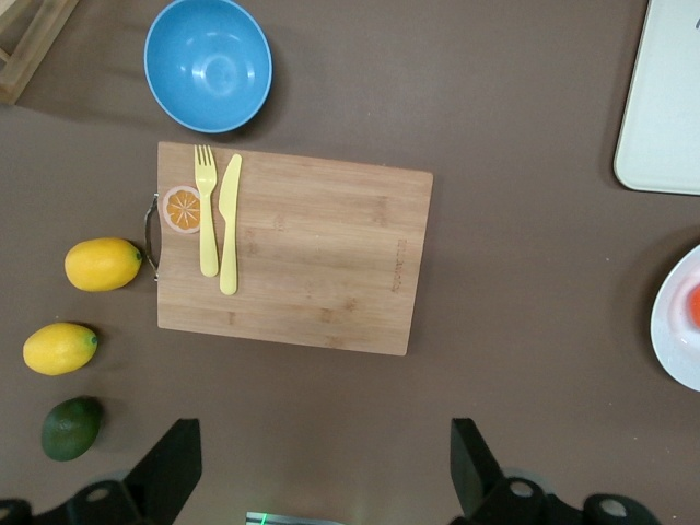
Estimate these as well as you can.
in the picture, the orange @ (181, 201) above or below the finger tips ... above
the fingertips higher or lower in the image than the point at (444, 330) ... lower
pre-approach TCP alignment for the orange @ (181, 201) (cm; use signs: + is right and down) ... -19.9, -11.0
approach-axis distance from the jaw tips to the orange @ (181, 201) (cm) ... 35.8
